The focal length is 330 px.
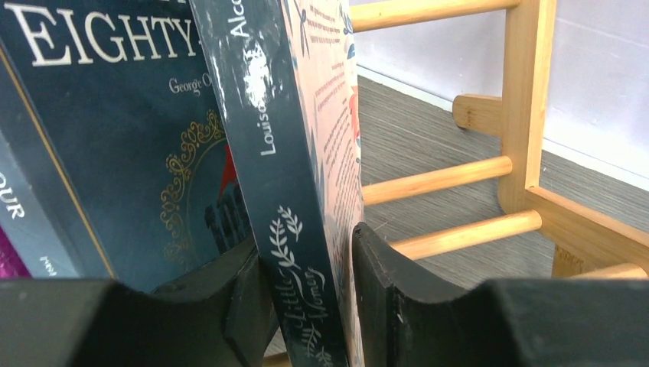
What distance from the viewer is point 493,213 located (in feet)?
0.91

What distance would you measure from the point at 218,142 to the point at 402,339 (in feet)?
0.32

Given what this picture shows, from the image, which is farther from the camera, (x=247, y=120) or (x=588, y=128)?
(x=588, y=128)

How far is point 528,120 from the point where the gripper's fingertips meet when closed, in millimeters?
167

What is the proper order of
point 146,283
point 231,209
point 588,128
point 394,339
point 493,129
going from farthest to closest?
1. point 588,128
2. point 493,129
3. point 231,209
4. point 146,283
5. point 394,339

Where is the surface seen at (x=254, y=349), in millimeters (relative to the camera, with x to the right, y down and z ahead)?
(-19, 47, 97)

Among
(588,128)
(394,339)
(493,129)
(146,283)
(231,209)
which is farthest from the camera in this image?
(588,128)

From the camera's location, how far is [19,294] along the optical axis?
33 millimetres

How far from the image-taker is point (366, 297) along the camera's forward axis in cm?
9.7

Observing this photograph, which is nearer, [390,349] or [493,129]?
[390,349]

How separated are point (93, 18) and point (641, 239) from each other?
249 mm

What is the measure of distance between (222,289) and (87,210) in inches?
1.54

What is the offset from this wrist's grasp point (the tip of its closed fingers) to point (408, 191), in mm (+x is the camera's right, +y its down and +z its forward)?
(70, -15, 102)

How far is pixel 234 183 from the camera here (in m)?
0.14

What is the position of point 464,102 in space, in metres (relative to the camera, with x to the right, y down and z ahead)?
(0.129, -0.076, 0.293)

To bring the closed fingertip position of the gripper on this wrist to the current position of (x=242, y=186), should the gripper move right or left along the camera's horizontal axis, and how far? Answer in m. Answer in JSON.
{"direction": "left", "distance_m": 0.018}

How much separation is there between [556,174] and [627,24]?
12.2cm

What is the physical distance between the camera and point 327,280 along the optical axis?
0.10 metres

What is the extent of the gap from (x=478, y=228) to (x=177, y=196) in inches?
7.74

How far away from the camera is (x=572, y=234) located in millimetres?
203

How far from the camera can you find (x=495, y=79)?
301 mm

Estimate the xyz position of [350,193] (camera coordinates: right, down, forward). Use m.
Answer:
(0.013, 0.003, 0.143)

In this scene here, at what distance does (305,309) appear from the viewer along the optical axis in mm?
104

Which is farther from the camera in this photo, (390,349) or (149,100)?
(149,100)

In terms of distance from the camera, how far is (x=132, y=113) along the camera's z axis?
0.303ft

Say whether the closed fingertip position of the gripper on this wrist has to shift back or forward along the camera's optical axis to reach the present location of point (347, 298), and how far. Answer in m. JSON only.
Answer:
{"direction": "back", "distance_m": 0.033}

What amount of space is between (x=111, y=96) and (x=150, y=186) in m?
0.03
